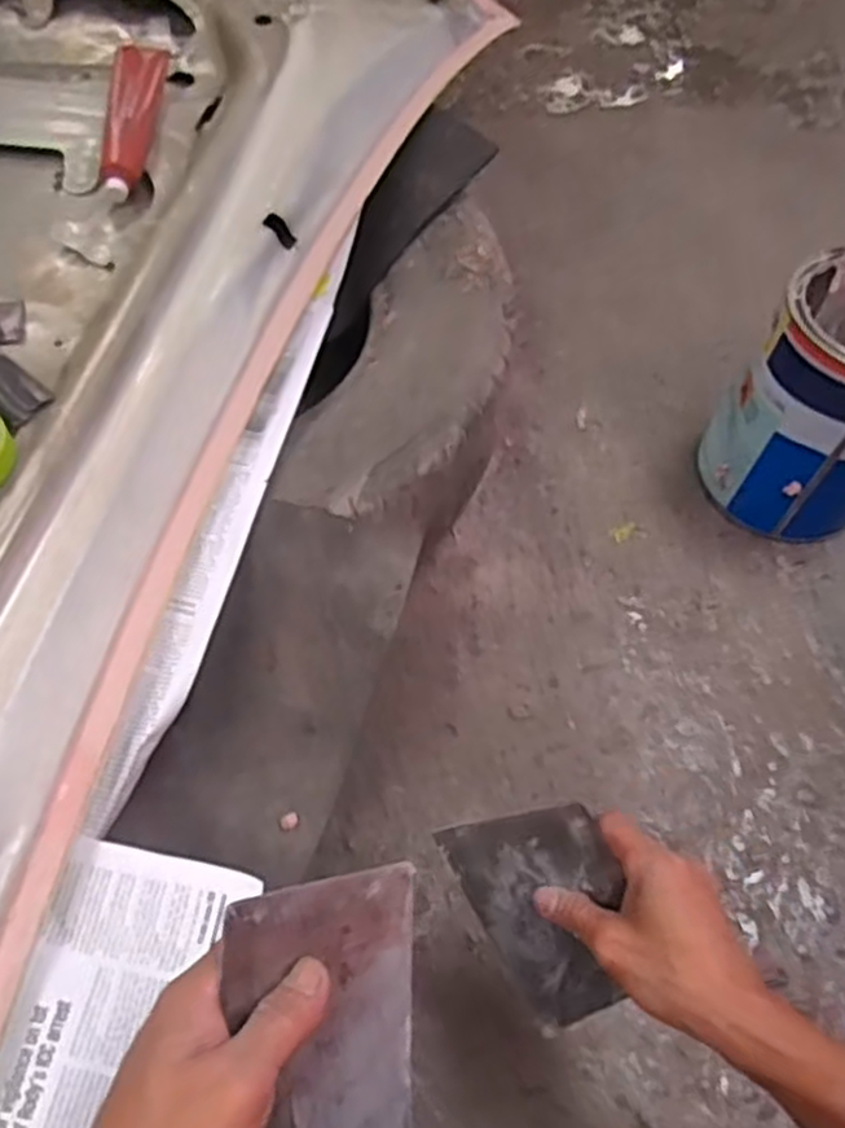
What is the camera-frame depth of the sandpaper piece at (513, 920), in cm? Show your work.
Opposite edges: (505, 816), (609, 1007)
True span across the view ≈ 13.3 cm
Span in the image = √((609 - 505)² + (1007 - 816)²) = 217 px
Focal length ≈ 840 px
Depth = focal length × true span / span in the image = 840 × 13.3 / 217 = 51.5 cm
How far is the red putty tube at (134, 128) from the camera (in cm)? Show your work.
Opposite edges: (145, 46), (116, 189)
True span across the view ≈ 13.1 cm
Span in the image = √((145 - 116)² + (189 - 46)²) = 146 px
Depth = focal length × true span / span in the image = 840 × 13.1 / 146 = 75.4 cm
